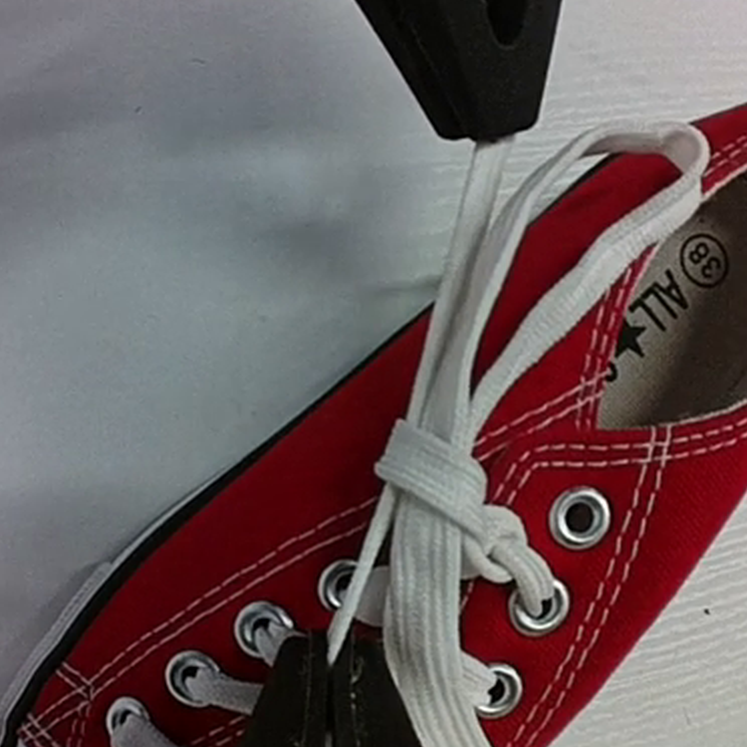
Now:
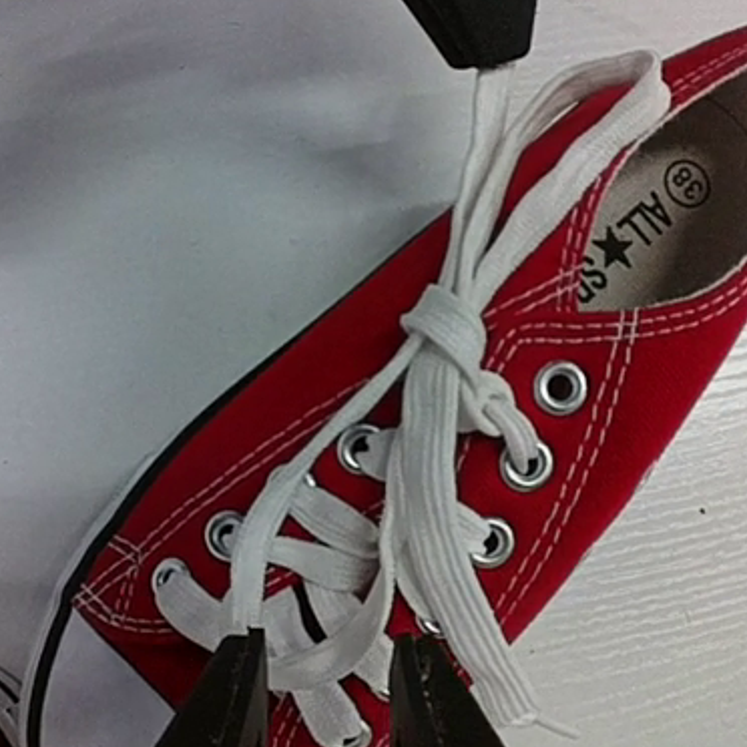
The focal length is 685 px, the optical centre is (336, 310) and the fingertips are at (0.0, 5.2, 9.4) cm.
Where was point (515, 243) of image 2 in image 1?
[526, 353]
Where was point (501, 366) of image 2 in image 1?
[511, 496]
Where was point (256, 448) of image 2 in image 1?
[222, 581]
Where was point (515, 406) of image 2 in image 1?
[527, 544]
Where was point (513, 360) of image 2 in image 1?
[525, 488]
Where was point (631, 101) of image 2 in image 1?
[671, 195]
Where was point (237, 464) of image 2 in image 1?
[202, 598]
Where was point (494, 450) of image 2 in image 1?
[503, 593]
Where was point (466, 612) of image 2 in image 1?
out of view
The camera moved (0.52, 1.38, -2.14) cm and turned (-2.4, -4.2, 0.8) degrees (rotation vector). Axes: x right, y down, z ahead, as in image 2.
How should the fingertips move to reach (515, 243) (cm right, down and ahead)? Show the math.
Same point in image 1: (526, 353)
Lens distortion: small
Corrected for the turn = (526, 353) rotated by (2.4, 4.2, -0.8) degrees = (581, 322)
Parallax in y = 322 − 243 = 79 px
Pixels from centre = 322 − 310 = 12 px
Depth = (focal length × move down − pixels from centre × move ahead) / parallax = (685 × 1.38 − 12 × (-2.14)) / 79 = (945.3 − (-25.68)) / 79 = 970.98 / 79 = 12.3 cm
Right of the camera = (x − centre x) × depth / focal length = (515 − 336) × 12.3 / 685 = 3.2 cm
Down from the camera = (y − centre y) × depth / focal length = (243 − 310) × 12.3 / 685 = -1.2 cm
From the fingertips = (right, down, depth) − fingertips = (3.2, -1.2, 12.3) − (0.0, 5.2, 9.4) = (3.2, -6.4, 2.9) cm
Between the fingers? no
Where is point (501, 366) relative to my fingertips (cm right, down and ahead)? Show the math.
Same point in image 1: (511, 496)
Lens distortion: too large to triangulate
Depth by eye ≈ 12.1 cm
Right of the camera = (x − centre x) × depth / focal length = (501 − 336) × 12.1 / 685 = 2.9 cm
Down from the camera = (y − centre y) × depth / focal length = (366 − 310) × 12.1 / 685 = 1.0 cm
From the fingertips = (right, down, depth) − fingertips = (2.9, 1.0, 12.1) − (0.0, 5.2, 9.4) = (2.9, -4.2, 2.7) cm
Between the fingers? no
